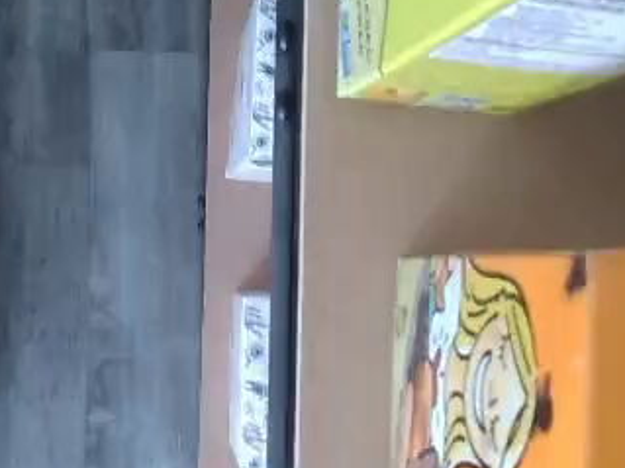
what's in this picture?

a sideways close-up of tan shelves with a few boxes on them, including a yellow-green one and an orange one with a cartoon face, next to a grey wood-look floor.

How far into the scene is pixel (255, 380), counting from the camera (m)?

0.775 m

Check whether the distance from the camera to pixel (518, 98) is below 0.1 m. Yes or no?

No

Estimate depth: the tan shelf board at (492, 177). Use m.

0.317 m

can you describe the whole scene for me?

the view is turned sideways, with a grey wood-look floor on the left and tan shelf surfaces on the right, split by a dark strip. a yellow-green box and an orange box with a smiling, yellow-haired cartoon character sit on the right-hand surface. two white boxes with small dark drawings are partly visible on the other side of the strip.

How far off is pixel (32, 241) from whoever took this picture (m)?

1.011 m

